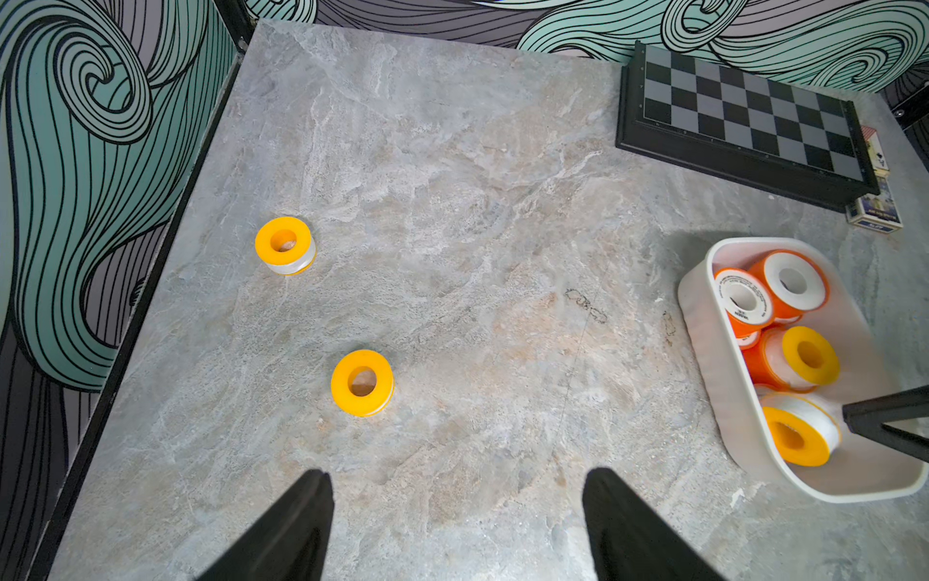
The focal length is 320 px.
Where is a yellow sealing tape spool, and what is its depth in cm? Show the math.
Location: (366, 359)
Edges: (331, 383), (393, 383)
Size in the image = 393 − 331 = 62 px
True size ≈ 6.1 cm
Depth = focal length × true size / size in the image = 320 × 6.1 / 62 = 31.5 cm
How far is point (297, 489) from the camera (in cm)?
8.3
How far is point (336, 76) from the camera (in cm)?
50.9
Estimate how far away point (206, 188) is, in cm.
41.5
